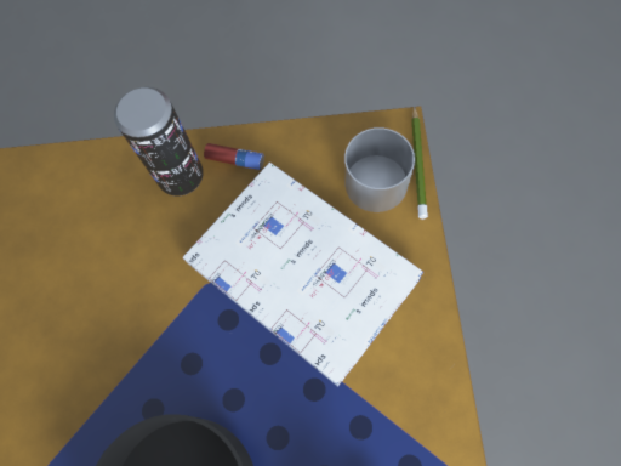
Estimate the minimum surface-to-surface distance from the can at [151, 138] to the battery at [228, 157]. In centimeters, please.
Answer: 0.6
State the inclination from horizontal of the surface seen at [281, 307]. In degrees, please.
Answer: 0
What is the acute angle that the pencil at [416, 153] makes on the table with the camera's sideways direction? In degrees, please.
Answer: 90
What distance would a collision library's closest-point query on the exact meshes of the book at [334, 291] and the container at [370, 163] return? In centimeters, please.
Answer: 2.4
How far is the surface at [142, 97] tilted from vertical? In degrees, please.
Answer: 90
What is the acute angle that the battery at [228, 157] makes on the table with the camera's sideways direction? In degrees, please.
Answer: 14
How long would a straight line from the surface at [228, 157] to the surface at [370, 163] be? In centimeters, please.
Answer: 15.7
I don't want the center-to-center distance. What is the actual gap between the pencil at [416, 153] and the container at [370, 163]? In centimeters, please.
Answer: 0.9
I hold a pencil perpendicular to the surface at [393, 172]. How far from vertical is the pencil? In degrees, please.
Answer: 0
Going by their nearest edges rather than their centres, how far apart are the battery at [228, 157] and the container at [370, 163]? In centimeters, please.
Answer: 9.3
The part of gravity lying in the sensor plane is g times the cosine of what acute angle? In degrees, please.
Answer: 69
